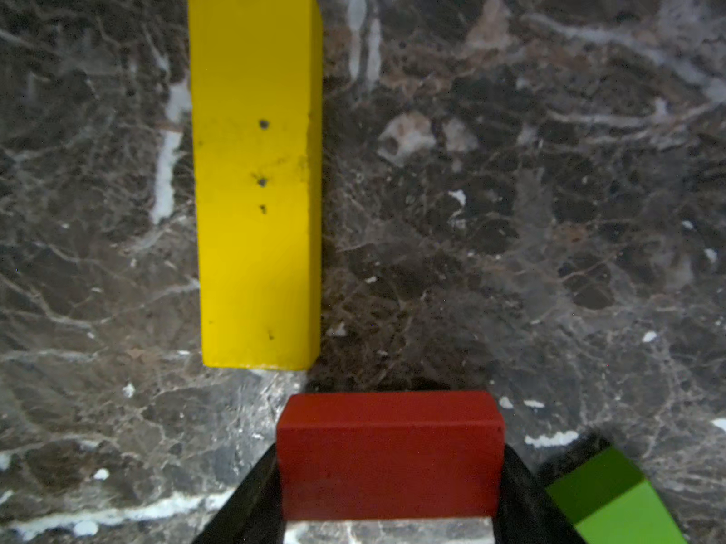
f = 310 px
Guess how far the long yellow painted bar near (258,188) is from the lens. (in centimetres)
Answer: Its depth is about 8.1 cm.
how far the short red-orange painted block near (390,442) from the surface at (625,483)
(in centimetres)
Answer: Close to 7.3 cm.
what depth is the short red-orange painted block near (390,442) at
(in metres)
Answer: Close to 0.078 m.
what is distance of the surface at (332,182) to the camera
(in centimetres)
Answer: Around 9.3 cm.
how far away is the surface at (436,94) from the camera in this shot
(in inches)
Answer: Approximately 3.5 in.
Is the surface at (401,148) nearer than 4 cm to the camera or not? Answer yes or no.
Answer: no
